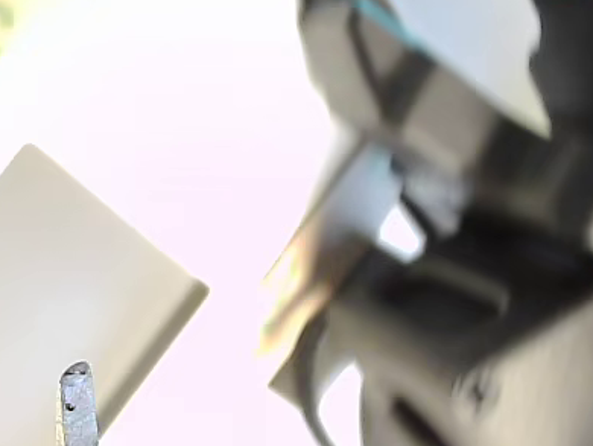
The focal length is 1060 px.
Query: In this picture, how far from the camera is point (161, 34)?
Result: ~20.7cm
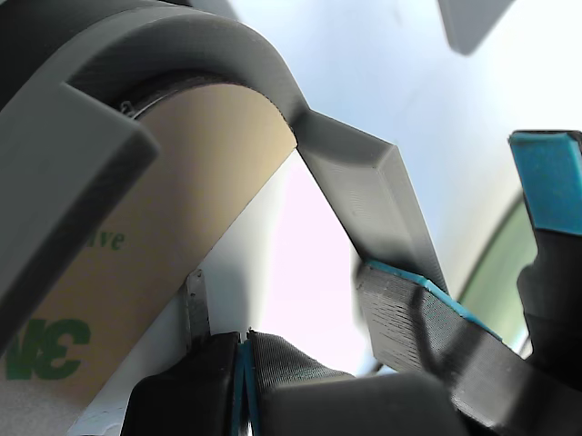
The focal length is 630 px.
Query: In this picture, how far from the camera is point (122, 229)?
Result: ~9.2cm
